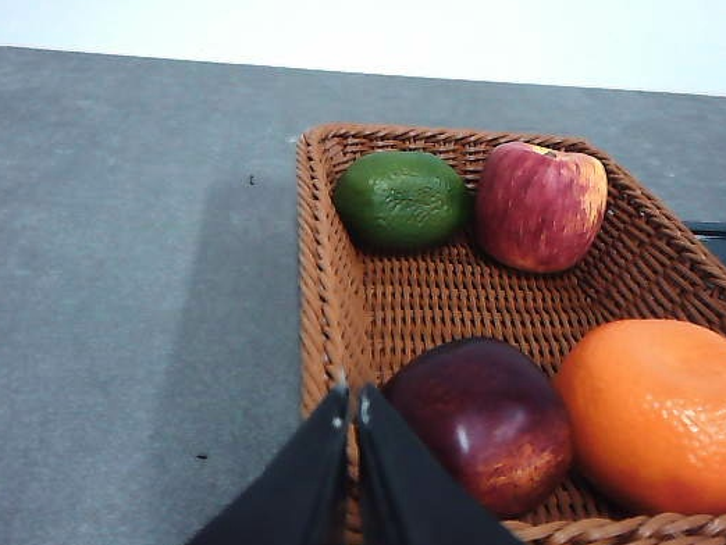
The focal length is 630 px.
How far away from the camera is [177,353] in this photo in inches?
11.74

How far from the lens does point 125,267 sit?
350 mm

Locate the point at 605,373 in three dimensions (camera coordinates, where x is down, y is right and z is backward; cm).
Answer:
(3.6, 8.6, -22.6)

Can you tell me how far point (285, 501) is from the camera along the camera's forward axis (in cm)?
8.5

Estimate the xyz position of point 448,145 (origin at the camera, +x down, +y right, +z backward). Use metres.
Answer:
(-0.083, 0.055, -0.407)

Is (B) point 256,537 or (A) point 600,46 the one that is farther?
(A) point 600,46

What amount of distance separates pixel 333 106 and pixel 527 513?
0.466 m

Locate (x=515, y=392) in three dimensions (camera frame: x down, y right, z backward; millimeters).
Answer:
(38, 49, -203)

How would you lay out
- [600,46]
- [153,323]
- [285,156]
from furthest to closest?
[600,46]
[285,156]
[153,323]

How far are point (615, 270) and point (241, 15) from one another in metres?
0.476

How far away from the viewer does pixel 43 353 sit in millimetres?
288

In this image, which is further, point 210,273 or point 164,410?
point 210,273

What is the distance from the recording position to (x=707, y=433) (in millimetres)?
205

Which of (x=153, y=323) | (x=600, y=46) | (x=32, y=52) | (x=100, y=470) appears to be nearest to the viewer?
(x=100, y=470)

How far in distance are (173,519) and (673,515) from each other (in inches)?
6.42

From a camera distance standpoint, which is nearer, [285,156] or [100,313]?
[100,313]

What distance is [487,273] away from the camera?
367mm

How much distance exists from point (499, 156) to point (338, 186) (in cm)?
9.2

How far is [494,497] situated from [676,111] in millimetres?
639

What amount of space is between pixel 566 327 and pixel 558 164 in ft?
0.281

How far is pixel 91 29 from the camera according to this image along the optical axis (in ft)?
2.088

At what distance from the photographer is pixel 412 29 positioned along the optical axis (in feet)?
2.201

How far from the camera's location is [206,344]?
306 millimetres
